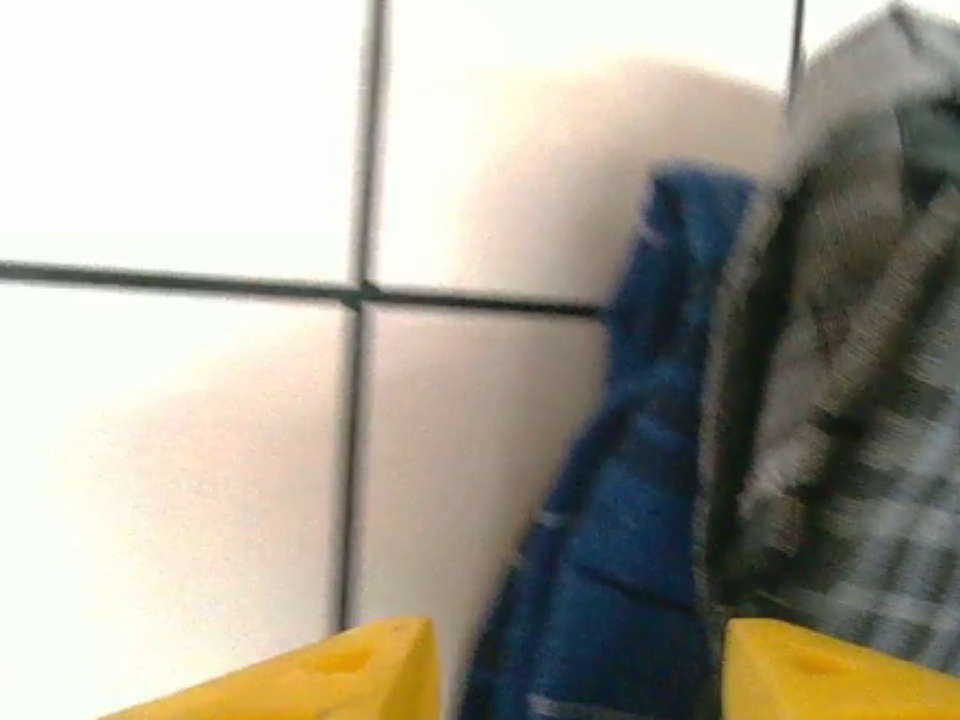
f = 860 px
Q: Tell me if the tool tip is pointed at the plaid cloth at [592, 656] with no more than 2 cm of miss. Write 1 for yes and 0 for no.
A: 0
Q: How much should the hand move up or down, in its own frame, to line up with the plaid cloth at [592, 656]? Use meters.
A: 0.04 m down
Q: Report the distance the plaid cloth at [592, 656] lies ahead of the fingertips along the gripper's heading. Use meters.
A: 0.04 m
